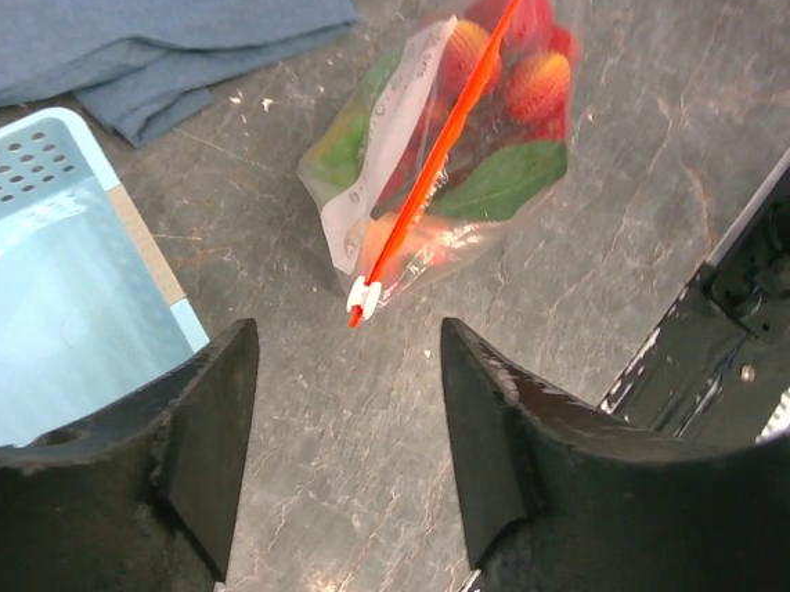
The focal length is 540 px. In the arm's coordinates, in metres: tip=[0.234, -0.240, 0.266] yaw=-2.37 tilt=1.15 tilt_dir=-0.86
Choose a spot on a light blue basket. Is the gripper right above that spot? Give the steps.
Light blue basket: pixel (40, 318)
Spot straight below the gripper: (311, 375)
Error right in the image ≈ -0.187 m
Error up in the image ≈ 0.038 m
Image right, in the arm's axes = (cos(yaw), sin(yaw)) = (cos(-2.37), sin(-2.37)) = (-0.717, -0.697)
Image up, in the arm's axes = (-sin(yaw), cos(yaw)) = (0.697, -0.717)
Move = error right * image right + error up * image up = -0.187 * (-0.717, -0.697) + 0.038 * (0.697, -0.717) = (0.161, 0.103) m
Target = tip + move = (0.234, -0.240) + (0.161, 0.103) = (0.395, -0.137) m
Length of the move = sqrt(0.161^2 + 0.103^2) = 0.191 m
Lined up (within 0.02 m)? 0.191 >= 0.02, so no
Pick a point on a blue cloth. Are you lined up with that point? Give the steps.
Blue cloth: pixel (130, 18)
Spot straight below the gripper: (311, 375)
Error right in the image ≈ -0.136 m
Error up in the image ≈ 0.253 m
Image right, in the arm's axes = (cos(yaw), sin(yaw)) = (cos(-2.37), sin(-2.37)) = (-0.717, -0.697)
Image up, in the arm's axes = (-sin(yaw), cos(yaw)) = (0.697, -0.717)
Move = error right * image right + error up * image up = -0.136 * (-0.717, -0.697) + 0.253 * (0.697, -0.717) = (0.274, -0.087) m
Target = tip + move = (0.234, -0.240) + (0.274, -0.087) = (0.508, -0.327) m
Length of the move = sqrt(0.274^2 + (-0.087)^2) = 0.287 m
Lined up (within 0.02 m)? 0.287 >= 0.02, so no
